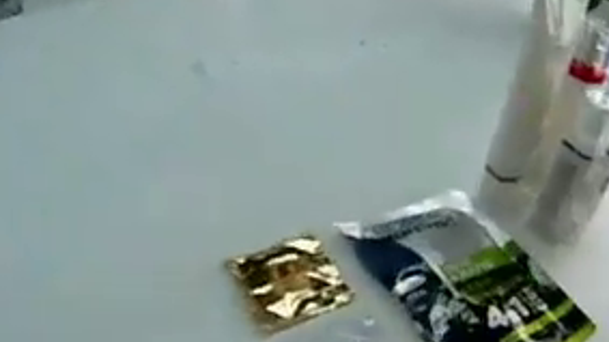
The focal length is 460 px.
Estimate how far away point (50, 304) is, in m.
0.244
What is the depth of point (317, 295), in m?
0.280
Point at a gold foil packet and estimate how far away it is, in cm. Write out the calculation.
Position in the image: (293, 285)
Edge pixels: (247, 298), (334, 264)
Size in the image = sqrt((334 - 247)^2 + (298 - 264)^2) = 93 px
True size ≈ 6.1 cm
Distance from the camera = focal length * true size / size in the image = 460 * 6.1 / 93 = 30.2 cm
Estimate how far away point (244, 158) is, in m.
0.379
